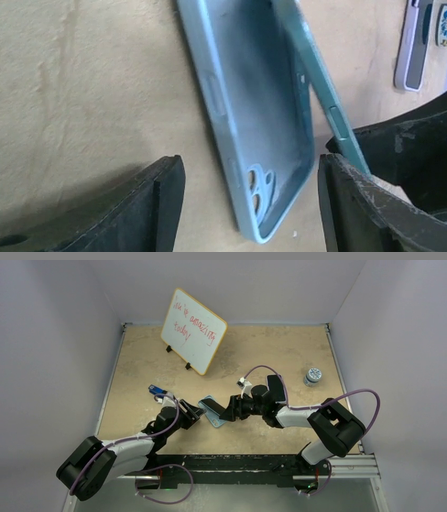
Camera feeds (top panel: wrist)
the case near (245,82) from gripper fingertips (cm): 5.1
